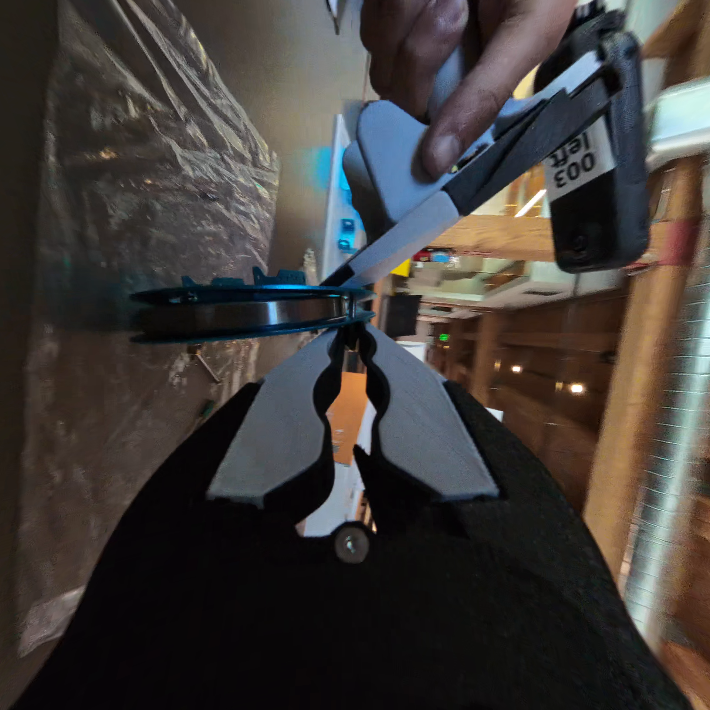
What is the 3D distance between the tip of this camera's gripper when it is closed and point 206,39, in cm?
19.4

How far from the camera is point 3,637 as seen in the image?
0.374ft

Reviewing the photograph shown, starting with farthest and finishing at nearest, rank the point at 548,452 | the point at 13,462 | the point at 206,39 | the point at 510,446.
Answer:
the point at 548,452, the point at 206,39, the point at 13,462, the point at 510,446

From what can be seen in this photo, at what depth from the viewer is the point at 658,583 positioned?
6.881ft

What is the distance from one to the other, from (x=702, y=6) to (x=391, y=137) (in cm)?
500.0

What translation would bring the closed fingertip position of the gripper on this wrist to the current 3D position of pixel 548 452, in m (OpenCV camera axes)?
(3.013, 1.537, 4.482)

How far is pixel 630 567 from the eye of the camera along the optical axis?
2208 millimetres

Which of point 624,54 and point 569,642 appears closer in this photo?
point 569,642

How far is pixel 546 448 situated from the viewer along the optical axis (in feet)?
14.984

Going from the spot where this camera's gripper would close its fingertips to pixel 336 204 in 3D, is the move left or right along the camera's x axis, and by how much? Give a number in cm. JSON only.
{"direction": "left", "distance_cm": 2.9}

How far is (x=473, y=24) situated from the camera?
0.132 m

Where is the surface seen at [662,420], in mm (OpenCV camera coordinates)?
(2184, 464, 2116)

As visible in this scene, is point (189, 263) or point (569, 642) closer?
point (569, 642)

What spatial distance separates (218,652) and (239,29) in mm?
313

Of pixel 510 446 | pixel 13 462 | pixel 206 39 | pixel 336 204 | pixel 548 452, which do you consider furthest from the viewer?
pixel 548 452

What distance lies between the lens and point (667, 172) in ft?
7.854

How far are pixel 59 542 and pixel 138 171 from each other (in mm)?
173

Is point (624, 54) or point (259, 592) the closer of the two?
point (259, 592)

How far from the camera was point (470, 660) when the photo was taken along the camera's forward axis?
0.130 ft

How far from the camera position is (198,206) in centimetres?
18.6

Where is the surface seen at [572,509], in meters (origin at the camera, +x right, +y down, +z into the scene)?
(0.044, 0.032, 0.061)

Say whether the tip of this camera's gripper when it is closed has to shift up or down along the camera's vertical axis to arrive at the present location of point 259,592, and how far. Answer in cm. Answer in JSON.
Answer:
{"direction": "down", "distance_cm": 5.2}

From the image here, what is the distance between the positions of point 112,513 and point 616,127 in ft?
1.050

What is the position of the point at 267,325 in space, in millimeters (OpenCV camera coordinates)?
(-31, -10, 105)

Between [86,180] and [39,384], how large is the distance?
0.085 metres

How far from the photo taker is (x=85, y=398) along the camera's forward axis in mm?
133

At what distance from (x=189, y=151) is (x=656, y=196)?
374.3 cm
